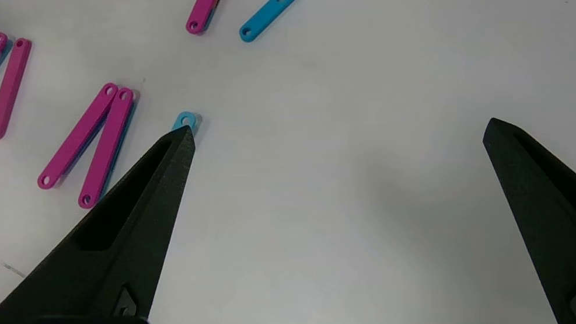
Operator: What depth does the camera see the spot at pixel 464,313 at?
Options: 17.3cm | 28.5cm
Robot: 28.5cm
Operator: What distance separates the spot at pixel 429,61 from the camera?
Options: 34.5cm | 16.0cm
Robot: 34.5cm
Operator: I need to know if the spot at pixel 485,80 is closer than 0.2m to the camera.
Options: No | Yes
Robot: No
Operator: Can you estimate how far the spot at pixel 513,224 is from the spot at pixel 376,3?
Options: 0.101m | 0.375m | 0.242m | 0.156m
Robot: 0.242m
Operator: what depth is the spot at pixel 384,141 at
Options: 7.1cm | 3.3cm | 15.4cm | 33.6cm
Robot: 33.6cm
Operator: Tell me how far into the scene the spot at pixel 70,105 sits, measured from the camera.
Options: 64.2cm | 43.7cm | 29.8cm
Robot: 43.7cm
